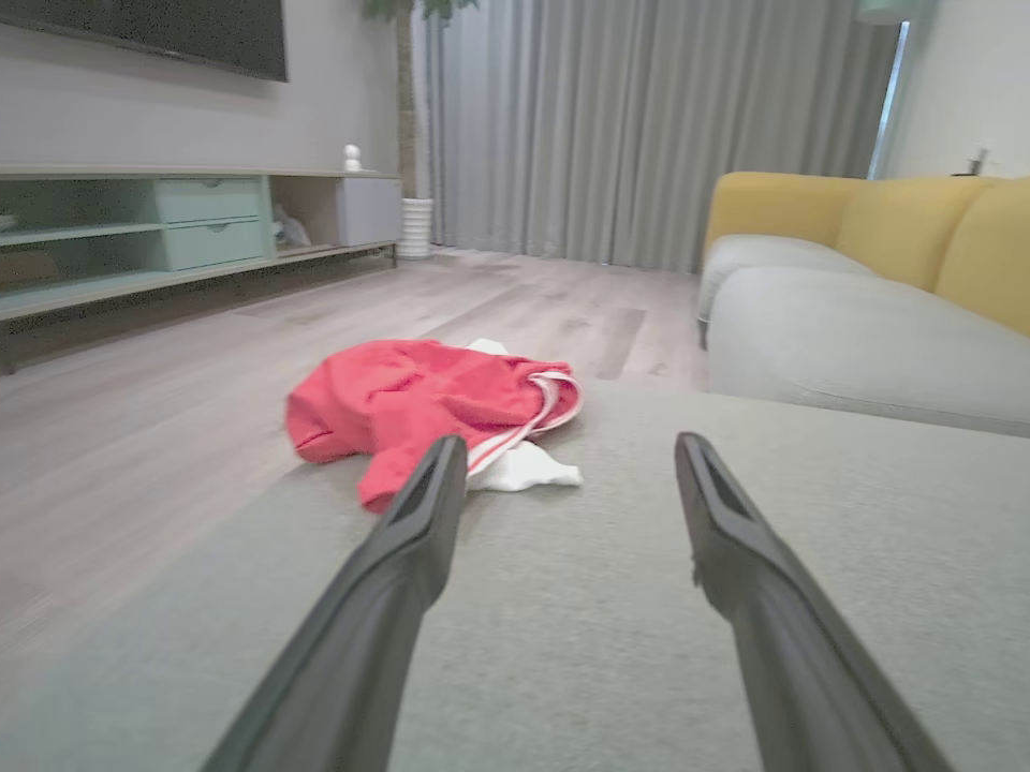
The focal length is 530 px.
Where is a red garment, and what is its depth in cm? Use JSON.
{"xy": [408, 411], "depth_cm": 30.4}
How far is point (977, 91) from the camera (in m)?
2.04
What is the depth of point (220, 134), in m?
2.15
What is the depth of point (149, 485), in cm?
93.5
